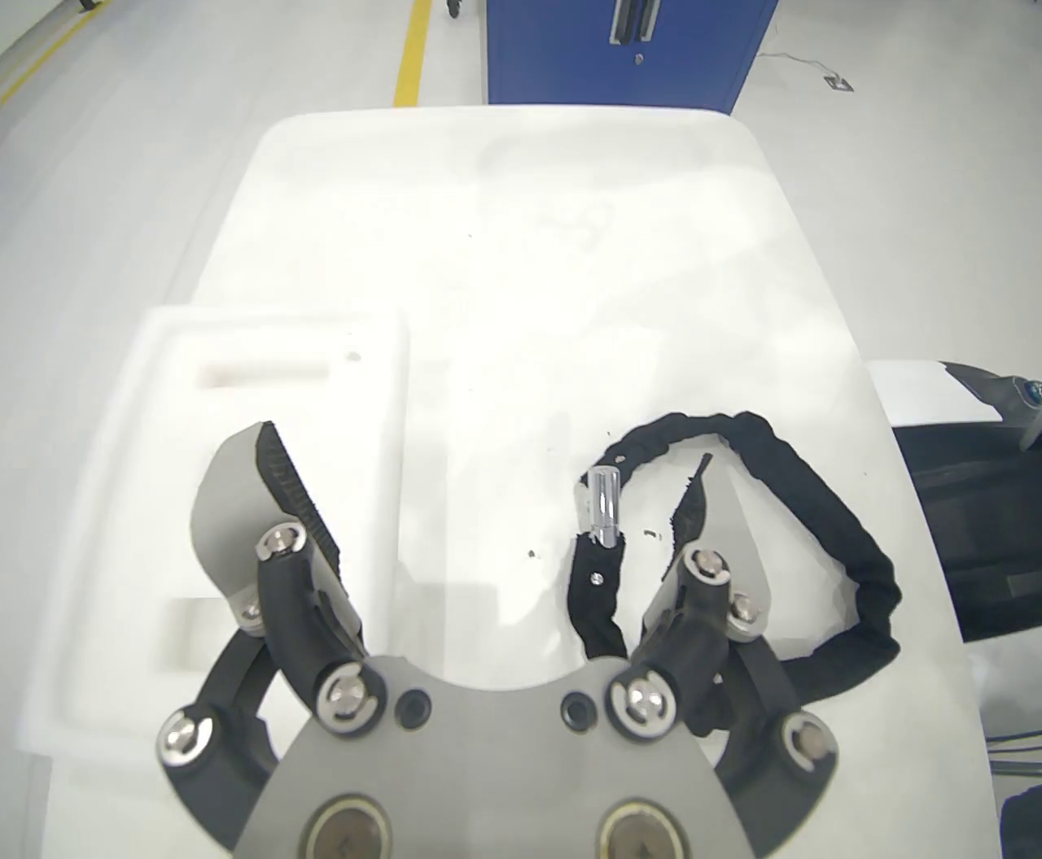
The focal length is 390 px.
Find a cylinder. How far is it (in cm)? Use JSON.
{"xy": [604, 506], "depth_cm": 23.8}
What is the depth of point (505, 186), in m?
0.406
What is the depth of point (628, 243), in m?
0.374
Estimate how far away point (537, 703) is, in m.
0.059
